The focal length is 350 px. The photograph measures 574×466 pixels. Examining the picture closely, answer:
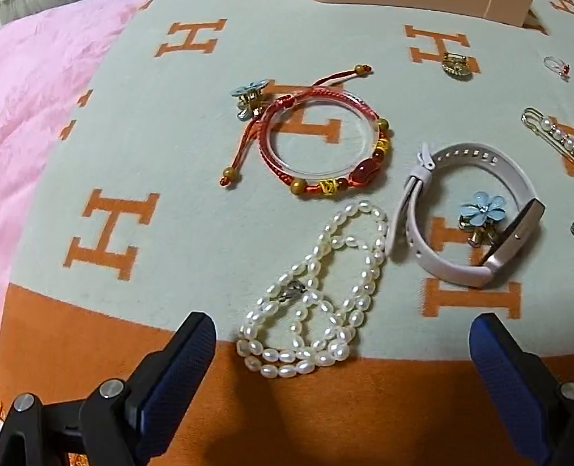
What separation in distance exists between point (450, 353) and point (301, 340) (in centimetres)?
5.9

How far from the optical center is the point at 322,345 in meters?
0.126

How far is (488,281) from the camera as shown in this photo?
0.421 ft

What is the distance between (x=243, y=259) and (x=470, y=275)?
9.1 centimetres

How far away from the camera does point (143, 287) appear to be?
146 mm

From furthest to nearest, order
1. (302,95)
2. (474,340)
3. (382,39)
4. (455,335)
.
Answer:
(382,39)
(302,95)
(455,335)
(474,340)

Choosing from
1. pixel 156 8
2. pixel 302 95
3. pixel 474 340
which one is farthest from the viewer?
pixel 156 8

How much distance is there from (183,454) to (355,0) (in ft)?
0.956

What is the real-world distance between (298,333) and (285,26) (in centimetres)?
19.5

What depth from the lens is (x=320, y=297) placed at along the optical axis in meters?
0.134

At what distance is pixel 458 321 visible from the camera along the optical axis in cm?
12.4

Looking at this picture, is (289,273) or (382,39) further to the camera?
(382,39)

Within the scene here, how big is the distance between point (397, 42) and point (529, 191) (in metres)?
0.128

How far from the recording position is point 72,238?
0.528ft

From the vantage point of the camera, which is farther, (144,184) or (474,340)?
(144,184)

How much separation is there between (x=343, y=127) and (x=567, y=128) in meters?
0.143

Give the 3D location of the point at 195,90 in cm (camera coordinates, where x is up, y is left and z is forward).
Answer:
(8.3, 5.7, 19.0)

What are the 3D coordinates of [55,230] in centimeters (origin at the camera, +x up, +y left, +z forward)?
(0.0, 13.1, 16.5)

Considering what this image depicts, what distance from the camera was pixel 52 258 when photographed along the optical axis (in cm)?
15.8

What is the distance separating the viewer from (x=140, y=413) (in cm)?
7.0

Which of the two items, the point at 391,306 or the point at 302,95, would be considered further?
the point at 302,95

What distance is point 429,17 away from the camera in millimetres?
203

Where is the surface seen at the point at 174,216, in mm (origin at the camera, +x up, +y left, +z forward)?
(8, 53, 158)
